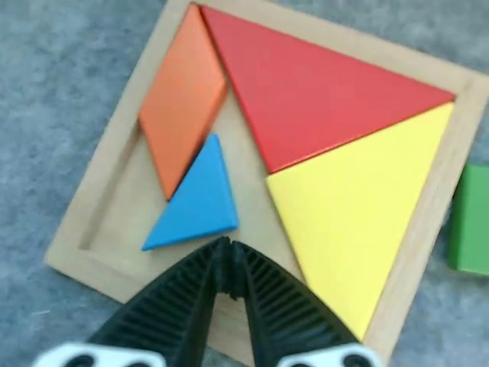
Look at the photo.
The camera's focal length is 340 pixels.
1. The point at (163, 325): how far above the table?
4.2 cm
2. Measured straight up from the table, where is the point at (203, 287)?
2.9 cm
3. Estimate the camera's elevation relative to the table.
12.8 cm
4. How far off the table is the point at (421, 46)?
0.0 cm
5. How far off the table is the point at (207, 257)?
1.6 cm
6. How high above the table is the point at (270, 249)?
0.0 cm
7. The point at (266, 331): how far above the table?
4.1 cm
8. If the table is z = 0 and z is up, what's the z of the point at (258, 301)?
3.1 cm
